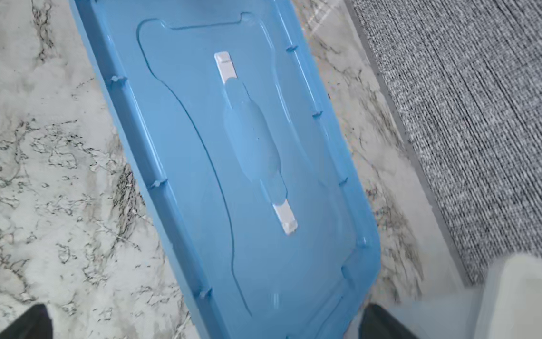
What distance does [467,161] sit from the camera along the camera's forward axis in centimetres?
49.7

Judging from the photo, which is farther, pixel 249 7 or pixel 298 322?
pixel 249 7

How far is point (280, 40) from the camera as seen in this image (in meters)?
0.345

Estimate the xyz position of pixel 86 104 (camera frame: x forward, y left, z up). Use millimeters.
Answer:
(287, 184, 61)

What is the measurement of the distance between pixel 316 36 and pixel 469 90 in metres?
0.217

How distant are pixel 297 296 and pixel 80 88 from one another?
0.271 meters

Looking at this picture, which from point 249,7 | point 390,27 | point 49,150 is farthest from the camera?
point 390,27

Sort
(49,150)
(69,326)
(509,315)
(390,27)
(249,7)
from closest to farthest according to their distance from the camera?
1. (509,315)
2. (69,326)
3. (49,150)
4. (249,7)
5. (390,27)

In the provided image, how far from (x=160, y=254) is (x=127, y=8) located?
0.647ft

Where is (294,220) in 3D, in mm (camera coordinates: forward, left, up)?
(295, -17, -41)

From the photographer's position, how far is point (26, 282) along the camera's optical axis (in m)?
0.219

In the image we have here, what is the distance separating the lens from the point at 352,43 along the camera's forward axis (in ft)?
1.782

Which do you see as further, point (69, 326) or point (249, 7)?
point (249, 7)

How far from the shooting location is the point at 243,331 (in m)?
0.228

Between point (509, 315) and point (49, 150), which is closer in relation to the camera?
point (509, 315)

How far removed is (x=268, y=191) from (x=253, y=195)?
1.7 cm

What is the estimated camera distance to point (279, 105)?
319 mm

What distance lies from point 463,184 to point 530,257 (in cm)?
30.0

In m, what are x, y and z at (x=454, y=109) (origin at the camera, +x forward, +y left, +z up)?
(0.507, -0.251, 0.083)

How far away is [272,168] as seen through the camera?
0.291 metres

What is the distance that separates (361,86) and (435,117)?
0.376 ft

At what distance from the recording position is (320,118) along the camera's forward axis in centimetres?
35.7

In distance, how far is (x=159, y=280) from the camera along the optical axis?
271mm
